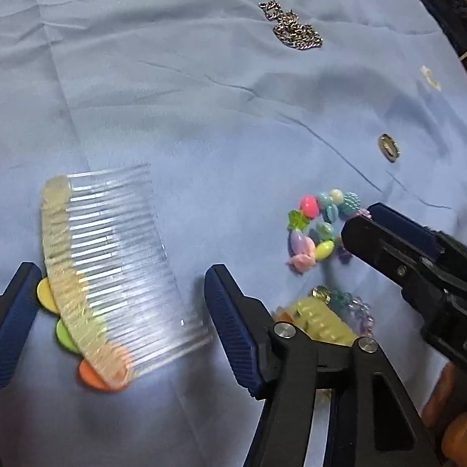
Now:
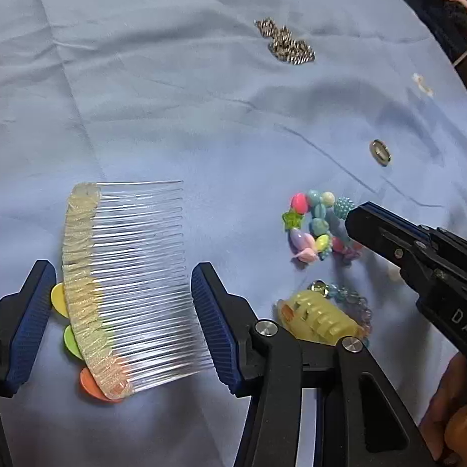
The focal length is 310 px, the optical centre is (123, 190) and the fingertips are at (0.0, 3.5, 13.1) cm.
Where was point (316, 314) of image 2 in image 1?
[318, 326]
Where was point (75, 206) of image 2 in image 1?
[49, 199]
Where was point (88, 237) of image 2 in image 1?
[65, 229]
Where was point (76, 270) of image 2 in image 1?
[58, 263]
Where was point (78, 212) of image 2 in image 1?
[53, 206]
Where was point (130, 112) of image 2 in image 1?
[121, 97]
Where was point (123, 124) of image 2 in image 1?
[113, 111]
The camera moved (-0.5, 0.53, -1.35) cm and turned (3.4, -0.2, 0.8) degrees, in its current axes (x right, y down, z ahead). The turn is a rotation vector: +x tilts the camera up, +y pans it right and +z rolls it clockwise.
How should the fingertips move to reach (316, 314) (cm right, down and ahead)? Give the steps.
Same point in image 1: (318, 326)
Lens distortion: significant, but it mostly cancels in the depth
Without the rotation = (318, 326) rotated by (-3.4, 0.2, -0.8) degrees = (327, 346)
Parallax in y = 346 − 314 = 32 px
Pixels from centre = 346 − 190 = 156 px
Depth = (focal length × move down − pixels from centre × move ahead) ÷ parallax = (310 × 0.53 − 156 × (-1.35)) ÷ 32 = (164.3 − (-210.6)) ÷ 32 = 374.9 ÷ 32 = 11.7 cm
Right of the camera ≈ 9.1 cm
Down from the camera ≈ 5.9 cm
From the fingertips = (right, down, depth) − fingertips = (9.1, 5.9, 11.7) − (0.0, 3.5, 13.1) = (9.1, 2.4, -1.4) cm
Between the fingers? no
